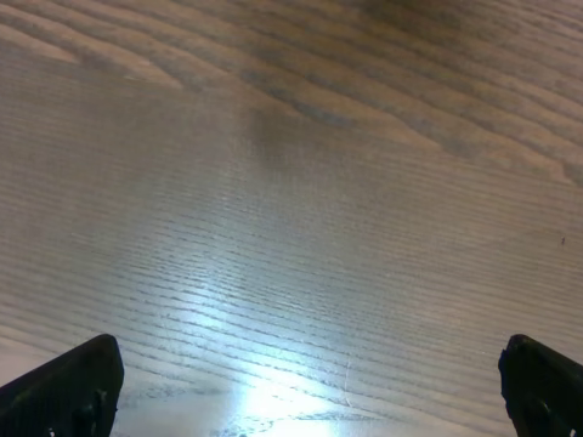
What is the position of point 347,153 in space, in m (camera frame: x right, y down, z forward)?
(0.035, -0.040, 0.241)

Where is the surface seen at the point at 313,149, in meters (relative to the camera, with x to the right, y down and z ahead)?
(0.014, -0.042, 0.241)

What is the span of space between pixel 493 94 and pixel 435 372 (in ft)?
0.60

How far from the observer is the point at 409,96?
237 mm

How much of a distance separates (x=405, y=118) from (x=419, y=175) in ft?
0.12

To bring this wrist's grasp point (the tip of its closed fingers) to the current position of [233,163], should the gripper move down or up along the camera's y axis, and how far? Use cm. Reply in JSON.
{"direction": "up", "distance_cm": 6.8}

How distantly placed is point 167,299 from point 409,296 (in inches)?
6.14

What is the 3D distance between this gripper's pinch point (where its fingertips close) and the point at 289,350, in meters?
0.17

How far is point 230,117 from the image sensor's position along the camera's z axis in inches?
9.43

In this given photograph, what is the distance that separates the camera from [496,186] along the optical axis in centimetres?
24.3

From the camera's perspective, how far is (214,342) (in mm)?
257

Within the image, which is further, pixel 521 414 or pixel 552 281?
pixel 552 281

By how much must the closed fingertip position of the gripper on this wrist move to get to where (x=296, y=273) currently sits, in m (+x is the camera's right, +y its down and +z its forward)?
(0.001, 0.001, 0.156)

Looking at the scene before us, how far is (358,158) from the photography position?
242mm

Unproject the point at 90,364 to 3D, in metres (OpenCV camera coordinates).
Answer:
(-0.042, 0.031, 0.084)

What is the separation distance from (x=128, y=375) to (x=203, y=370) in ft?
0.16

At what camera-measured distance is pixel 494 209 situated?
0.24 m

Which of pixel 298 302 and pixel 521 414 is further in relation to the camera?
pixel 298 302

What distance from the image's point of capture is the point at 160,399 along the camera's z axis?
263 mm

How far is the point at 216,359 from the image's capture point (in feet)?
0.85

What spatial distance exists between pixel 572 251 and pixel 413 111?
140 millimetres

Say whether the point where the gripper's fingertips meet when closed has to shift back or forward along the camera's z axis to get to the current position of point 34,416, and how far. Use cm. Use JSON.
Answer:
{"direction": "back", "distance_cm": 2.6}

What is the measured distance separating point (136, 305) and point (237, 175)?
10.5 centimetres

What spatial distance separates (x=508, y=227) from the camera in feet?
0.81
